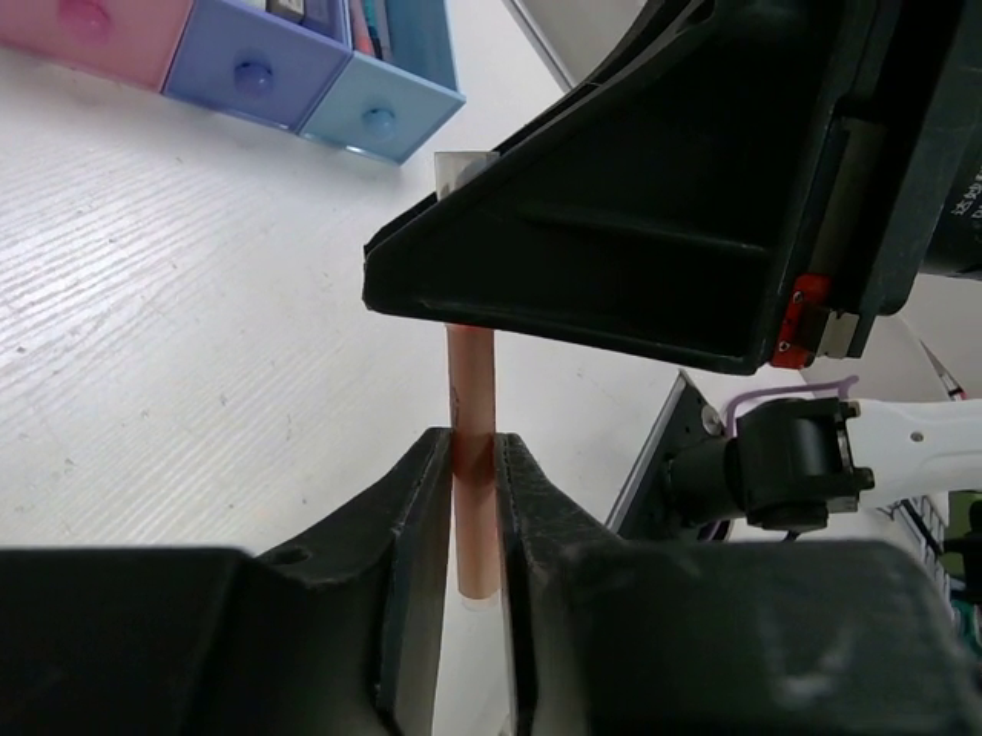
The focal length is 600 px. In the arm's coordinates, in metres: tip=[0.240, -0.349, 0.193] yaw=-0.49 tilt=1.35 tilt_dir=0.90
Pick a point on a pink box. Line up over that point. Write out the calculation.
Pink box: at (120, 39)
Where the gripper would land: (471, 442)
Offset right in the picture ~ -0.102 m
Offset up in the picture ~ 0.212 m
Picture right, in the arm's axes = (cos(yaw), sin(yaw)) = (cos(-0.49), sin(-0.49)) = (0.882, -0.471)
Picture up, in the arm's axes = (-sin(yaw), cos(yaw)) = (0.471, 0.882)
Move = offset right * picture right + offset up * picture up = -0.102 * (0.882, -0.471) + 0.212 * (0.471, 0.882) = (0.010, 0.235) m
New position = tip + move = (0.240, -0.349) + (0.010, 0.235) = (0.250, -0.114) m
Distance to move = sqrt(0.010**2 + 0.235**2) = 0.235 m
Lined up already (within 0.02 m)? 0.235 >= 0.02, so no
